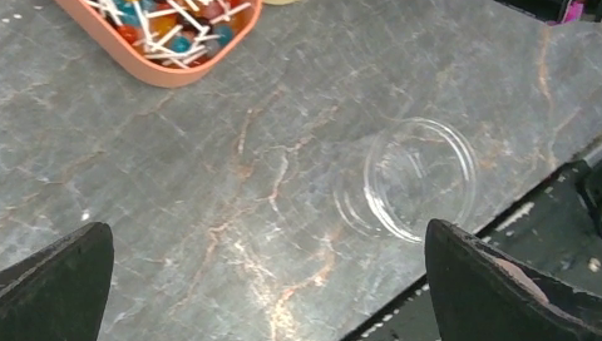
For the point at [309, 97] versus the point at [598, 16], the deeper object is the point at [309, 97].
Between the point at [600, 0] and the point at [573, 270], the lens is nearest to the point at [600, 0].
The estimated depth of the point at [57, 189] from the camera is 32 cm.
The range from the camera to the point at [473, 171] is 45 cm.
